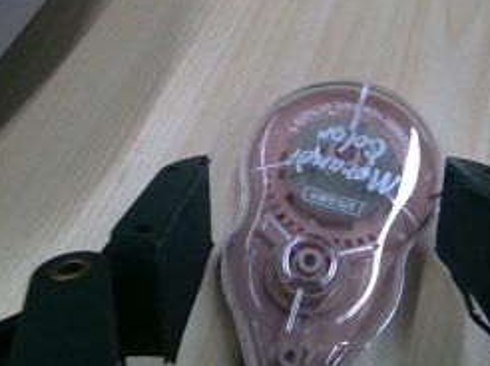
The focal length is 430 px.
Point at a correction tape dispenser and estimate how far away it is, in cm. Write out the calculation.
Pixel: (339, 166)
Opposite edges: (233, 226), (405, 261)
Apparent size = √((405 − 233)² + (261 − 226)²) = 176 px
Actual size ≈ 3.7 cm
Depth = focal length × actual size ÷ apparent size = 430 × 3.7 ÷ 176 = 9.0 cm
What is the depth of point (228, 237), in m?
0.094
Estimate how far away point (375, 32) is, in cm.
15.3
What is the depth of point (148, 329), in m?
0.069
